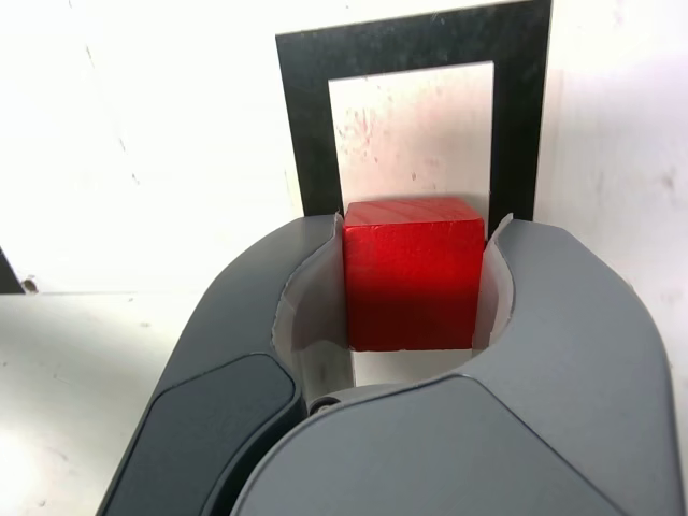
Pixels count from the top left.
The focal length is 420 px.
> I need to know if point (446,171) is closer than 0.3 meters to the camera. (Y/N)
Y.
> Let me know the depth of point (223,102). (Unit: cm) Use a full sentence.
From the viewpoint of this photo, point (223,102) is 17.0 centimeters away.
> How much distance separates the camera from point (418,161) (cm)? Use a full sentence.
The distance between the lens and point (418,161) is 17.0 centimeters.
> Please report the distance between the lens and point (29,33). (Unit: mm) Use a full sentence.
From where the picture was taken, point (29,33) is about 169 millimeters away.
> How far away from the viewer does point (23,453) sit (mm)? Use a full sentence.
The camera is separated from point (23,453) by 306 millimeters.
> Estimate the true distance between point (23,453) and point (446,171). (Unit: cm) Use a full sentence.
The vector from point (23,453) to point (446,171) has a length of 35.6 centimeters.
